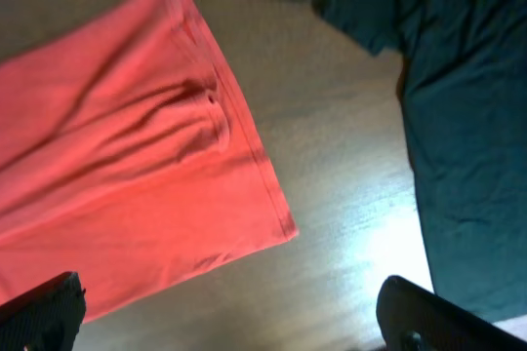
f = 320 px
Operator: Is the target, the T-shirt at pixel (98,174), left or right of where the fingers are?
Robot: left
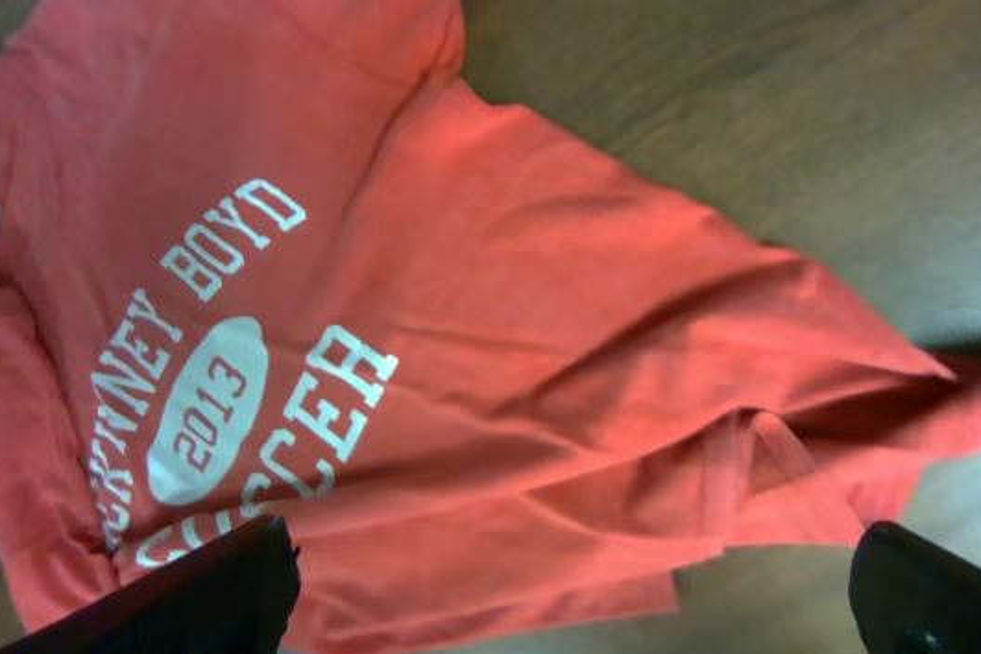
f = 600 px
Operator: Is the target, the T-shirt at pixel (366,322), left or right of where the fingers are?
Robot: left
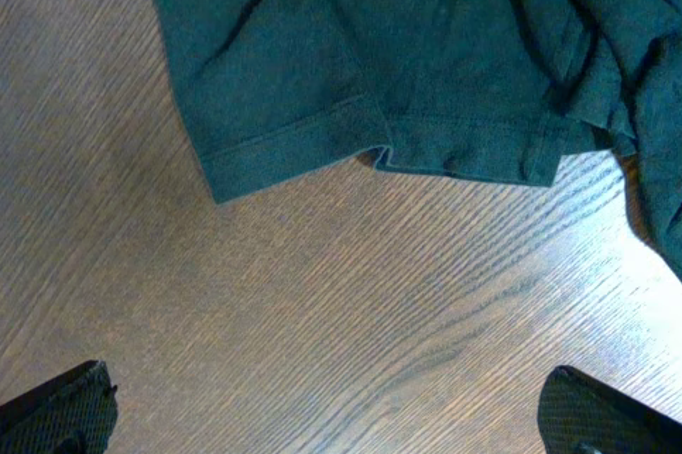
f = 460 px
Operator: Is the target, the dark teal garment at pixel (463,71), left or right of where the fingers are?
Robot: right
